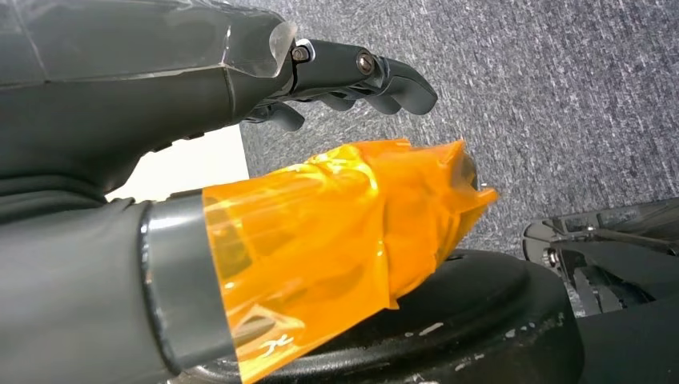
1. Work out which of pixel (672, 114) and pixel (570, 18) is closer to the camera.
Pixel (672, 114)
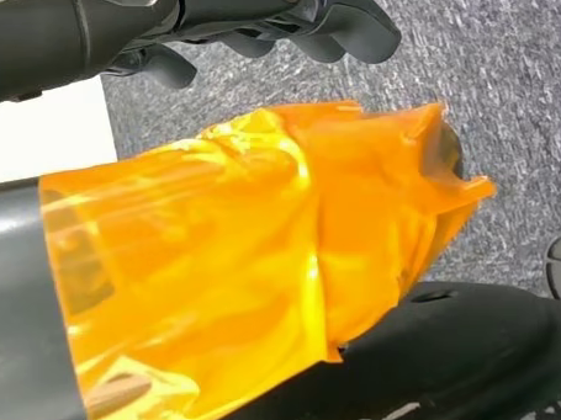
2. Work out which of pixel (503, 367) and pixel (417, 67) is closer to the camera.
Pixel (503, 367)
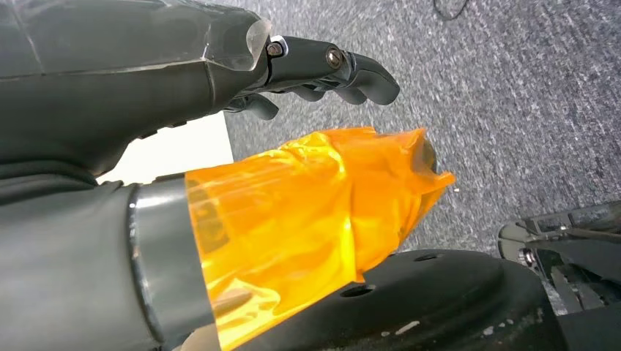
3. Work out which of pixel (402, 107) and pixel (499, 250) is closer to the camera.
Pixel (499, 250)
